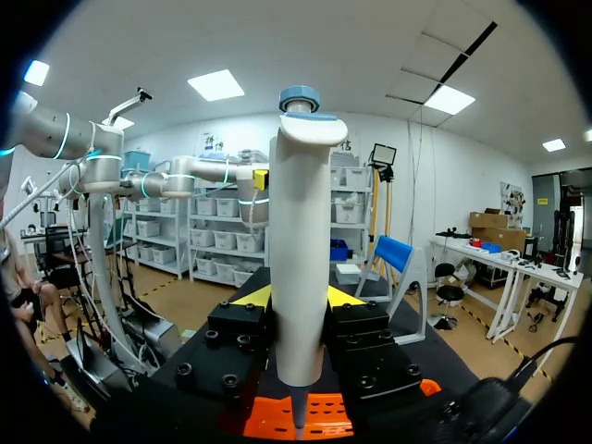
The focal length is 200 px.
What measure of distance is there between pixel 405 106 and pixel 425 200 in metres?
1.449

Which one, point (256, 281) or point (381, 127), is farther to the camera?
point (381, 127)

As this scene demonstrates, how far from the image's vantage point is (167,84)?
5.388 ft

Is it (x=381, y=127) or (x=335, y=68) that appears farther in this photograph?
(x=381, y=127)

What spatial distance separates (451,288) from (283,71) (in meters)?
2.978

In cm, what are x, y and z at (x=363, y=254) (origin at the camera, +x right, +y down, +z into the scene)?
(82.4, 50.8, 243.4)

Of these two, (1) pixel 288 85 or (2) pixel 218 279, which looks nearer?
(1) pixel 288 85

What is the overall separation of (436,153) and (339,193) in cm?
189.1

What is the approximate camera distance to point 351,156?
2.658 meters

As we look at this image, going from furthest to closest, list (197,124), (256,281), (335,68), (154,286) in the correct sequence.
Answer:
(197,124) → (154,286) → (335,68) → (256,281)

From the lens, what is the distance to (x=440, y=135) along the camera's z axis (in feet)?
8.270

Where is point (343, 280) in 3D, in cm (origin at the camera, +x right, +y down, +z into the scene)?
(20.6, 30.7, 87.5)

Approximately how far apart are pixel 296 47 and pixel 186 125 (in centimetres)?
261.0

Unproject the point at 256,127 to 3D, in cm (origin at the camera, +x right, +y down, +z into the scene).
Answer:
(-68.2, -139.5, 279.7)

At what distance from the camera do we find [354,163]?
2651mm

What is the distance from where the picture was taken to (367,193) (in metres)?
2.419

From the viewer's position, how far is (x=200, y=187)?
235.6 centimetres

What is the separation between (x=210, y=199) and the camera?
237.7 centimetres

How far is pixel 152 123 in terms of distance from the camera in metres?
2.611

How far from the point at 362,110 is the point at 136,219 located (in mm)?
4265

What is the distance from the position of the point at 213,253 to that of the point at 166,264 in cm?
89.1

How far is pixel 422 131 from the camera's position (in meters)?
2.554

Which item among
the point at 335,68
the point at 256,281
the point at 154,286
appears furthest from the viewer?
the point at 154,286
